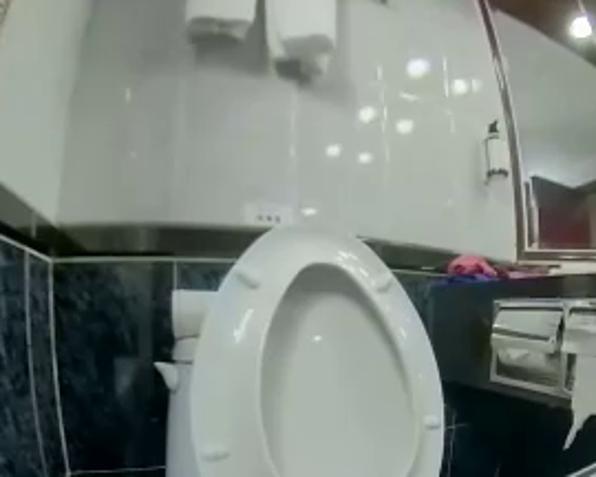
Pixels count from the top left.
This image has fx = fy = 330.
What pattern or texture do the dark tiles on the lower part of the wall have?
The dark tiles have a mottled, marble-like pattern.
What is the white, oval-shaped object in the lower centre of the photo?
A raised toilet seat
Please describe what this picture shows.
The picture shows a bathroom with a white toilet whose seat is raised, white upper walls above dark lower tiles, white towels hanging above, and toilet paper holders and part of a mirror on the right.
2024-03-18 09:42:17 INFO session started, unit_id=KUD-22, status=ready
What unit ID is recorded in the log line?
KUD-22
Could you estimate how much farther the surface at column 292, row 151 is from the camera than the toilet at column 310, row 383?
approx. 31.7 centimetres
